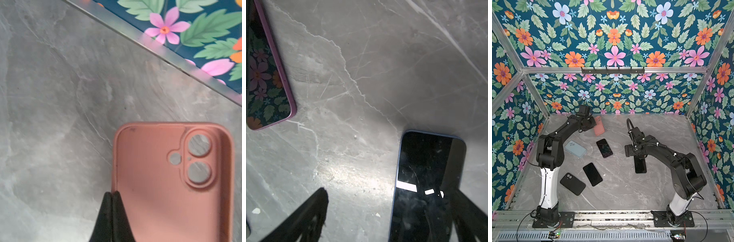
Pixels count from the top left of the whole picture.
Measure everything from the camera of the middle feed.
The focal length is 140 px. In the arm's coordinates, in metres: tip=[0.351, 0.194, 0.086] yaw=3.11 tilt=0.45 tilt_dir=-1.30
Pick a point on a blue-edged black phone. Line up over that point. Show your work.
Blue-edged black phone: at (425, 163)
Spot straight below the gripper: (393, 157)
Error right in the picture ≈ 0.038 m
Error up in the picture ≈ -0.003 m
Picture right, in the arm's axes = (cos(yaw), sin(yaw)) = (cos(3.11), sin(3.11)) = (-1.000, 0.032)
Picture up, in the arm's axes = (-sin(yaw), cos(yaw)) = (-0.032, -1.000)
Move = error right × picture right + error up × picture up = 0.038 × (-1.000, 0.032) + (-0.003) × (-0.032, -1.000) = (-0.038, 0.004) m
Goal = tip + move = (0.351, 0.194) + (-0.038, 0.004) = (0.313, 0.198) m
Length of the move = √((-0.038)² + 0.004²) = 0.038 m
Lined up before the move (within 0.02 m)? 0.038 ≥ 0.02, so no
